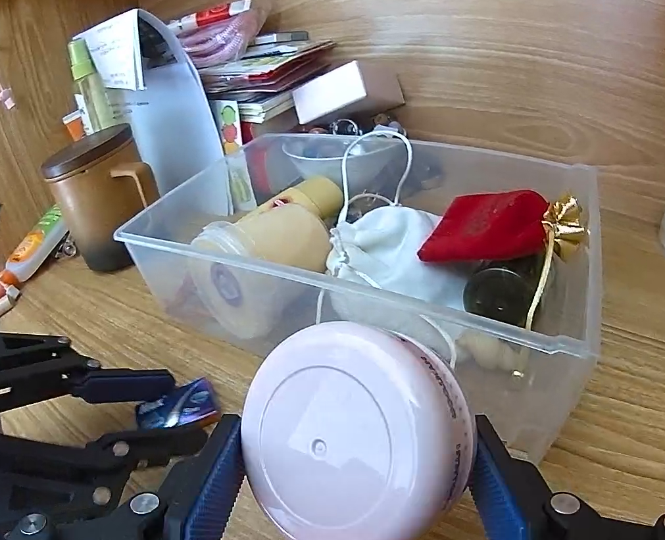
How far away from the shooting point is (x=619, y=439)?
150 millimetres

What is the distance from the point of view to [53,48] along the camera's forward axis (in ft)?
1.147

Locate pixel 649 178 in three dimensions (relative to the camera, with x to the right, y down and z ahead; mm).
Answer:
(273, -91, 270)

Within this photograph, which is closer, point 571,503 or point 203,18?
point 571,503

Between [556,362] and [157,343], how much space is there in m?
0.235

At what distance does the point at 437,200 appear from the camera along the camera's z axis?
0.281 m

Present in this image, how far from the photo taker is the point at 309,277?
158 mm

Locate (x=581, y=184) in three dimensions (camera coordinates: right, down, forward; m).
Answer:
(0.152, -0.058, 0.214)

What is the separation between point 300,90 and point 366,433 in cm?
32.3

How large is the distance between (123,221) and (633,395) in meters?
0.385

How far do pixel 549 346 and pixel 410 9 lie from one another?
0.324m

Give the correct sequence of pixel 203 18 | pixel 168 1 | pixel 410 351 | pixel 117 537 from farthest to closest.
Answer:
pixel 168 1, pixel 203 18, pixel 410 351, pixel 117 537

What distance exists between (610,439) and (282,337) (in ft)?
0.572

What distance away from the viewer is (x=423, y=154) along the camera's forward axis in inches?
10.46

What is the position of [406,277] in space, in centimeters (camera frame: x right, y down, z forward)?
(3.8, 0.3, 20.8)

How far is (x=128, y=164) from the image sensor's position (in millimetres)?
292

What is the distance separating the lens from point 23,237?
15.11 inches

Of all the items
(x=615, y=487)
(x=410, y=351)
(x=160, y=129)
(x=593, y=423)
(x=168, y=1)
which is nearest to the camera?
(x=410, y=351)

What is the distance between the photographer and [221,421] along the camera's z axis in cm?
10.7

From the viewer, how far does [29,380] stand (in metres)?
0.154

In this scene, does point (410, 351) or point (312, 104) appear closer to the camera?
point (410, 351)

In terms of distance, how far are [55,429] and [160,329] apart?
4.05 inches

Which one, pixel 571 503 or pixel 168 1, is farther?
pixel 168 1
